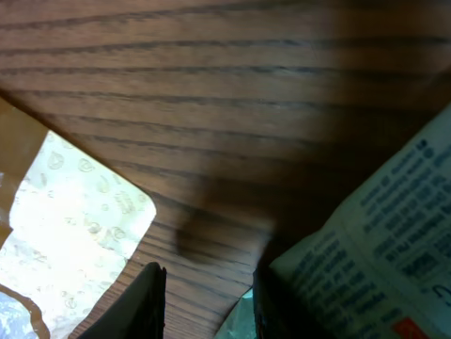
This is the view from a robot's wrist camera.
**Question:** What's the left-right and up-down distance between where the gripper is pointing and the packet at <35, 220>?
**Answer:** 0.068 m left and 0.006 m up

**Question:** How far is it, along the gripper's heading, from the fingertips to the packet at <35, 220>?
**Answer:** Around 0.022 m

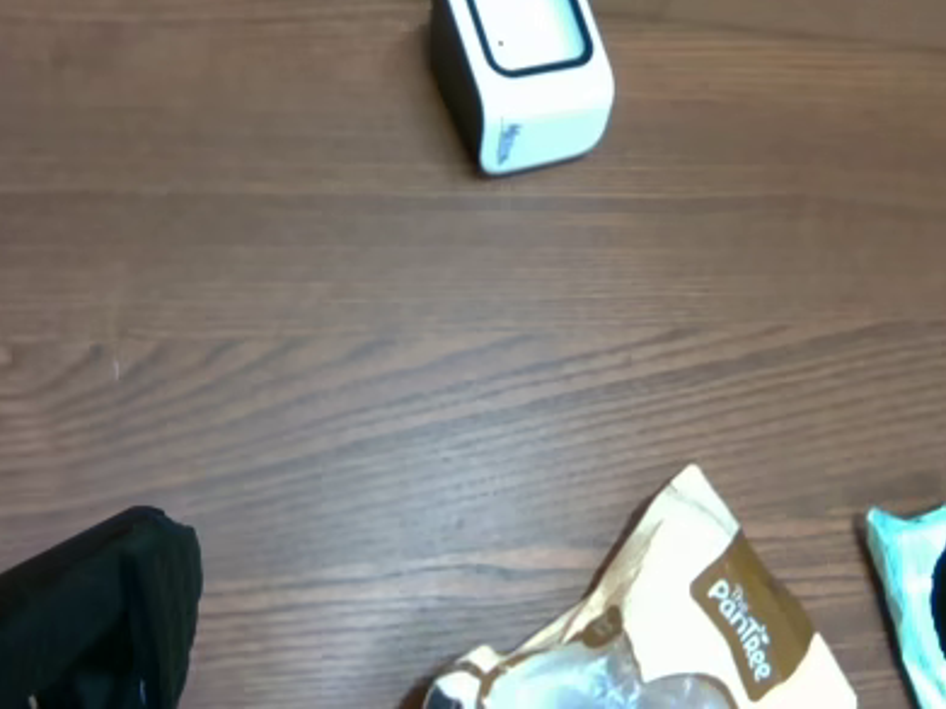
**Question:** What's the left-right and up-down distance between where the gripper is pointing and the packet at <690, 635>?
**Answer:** 0.065 m right and 0.254 m down

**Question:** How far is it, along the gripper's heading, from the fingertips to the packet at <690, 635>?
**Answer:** Around 0.195 m

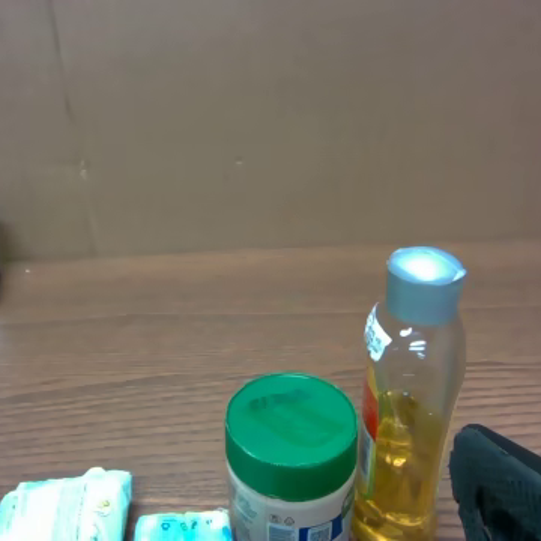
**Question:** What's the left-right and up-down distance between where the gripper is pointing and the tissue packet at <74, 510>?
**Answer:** 0.077 m left and 0.153 m down

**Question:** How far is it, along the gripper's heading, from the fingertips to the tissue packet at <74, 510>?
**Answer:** Around 0.108 m

